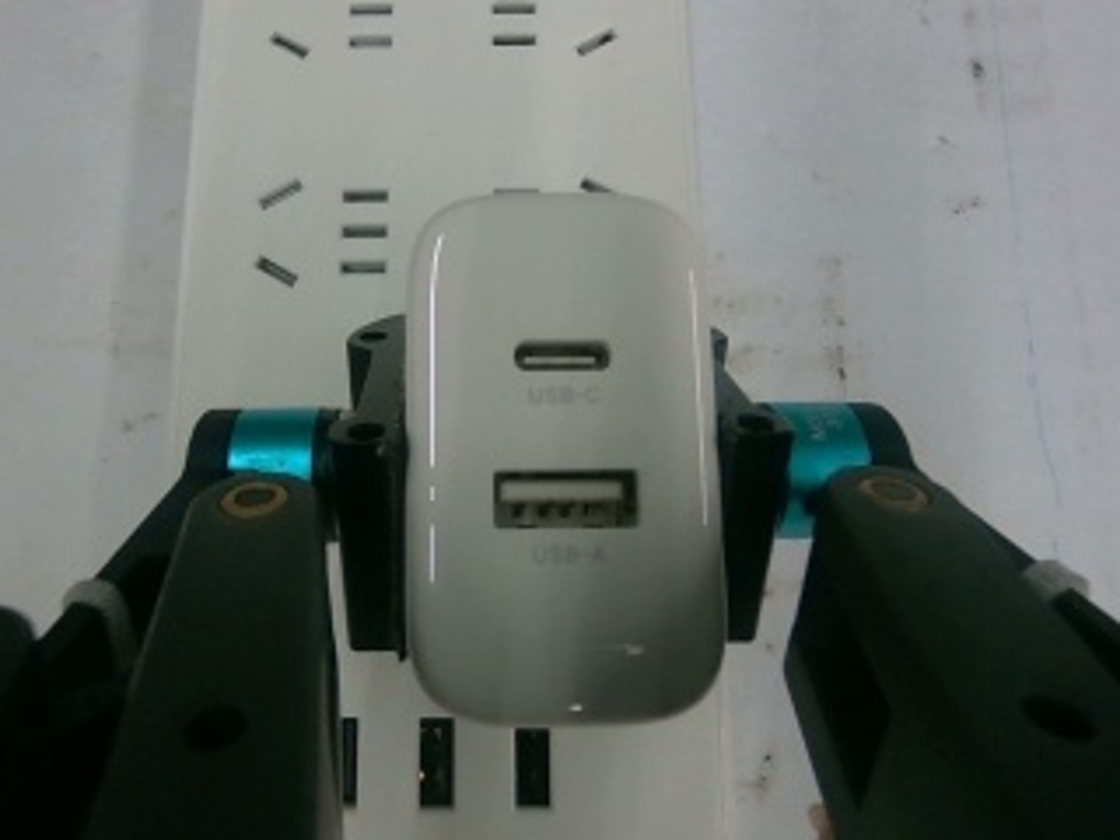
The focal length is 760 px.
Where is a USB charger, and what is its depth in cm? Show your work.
Pixel: (565, 456)
Endpoints: (561, 194), (561, 726)
Size in pixels = 726 - 194 = 532 px
True size ≈ 5.9 cm
Depth = focal length · true size / size in pixels = 760 · 5.9 / 532 = 8.4 cm
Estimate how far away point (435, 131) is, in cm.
12.9
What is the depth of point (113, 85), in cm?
16.5
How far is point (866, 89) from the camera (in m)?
0.163
